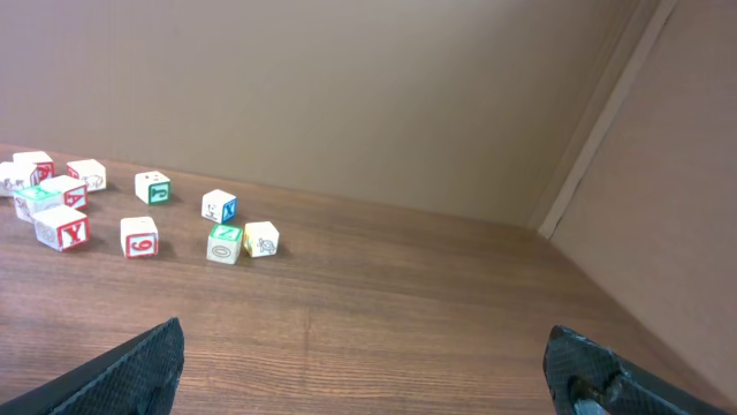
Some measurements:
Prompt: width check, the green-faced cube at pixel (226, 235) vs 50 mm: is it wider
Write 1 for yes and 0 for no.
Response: 0

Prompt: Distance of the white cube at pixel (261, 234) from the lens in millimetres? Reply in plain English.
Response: Its depth is about 428 mm.

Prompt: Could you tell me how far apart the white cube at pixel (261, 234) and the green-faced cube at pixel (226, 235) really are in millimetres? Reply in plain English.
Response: Straight line: 40 mm.

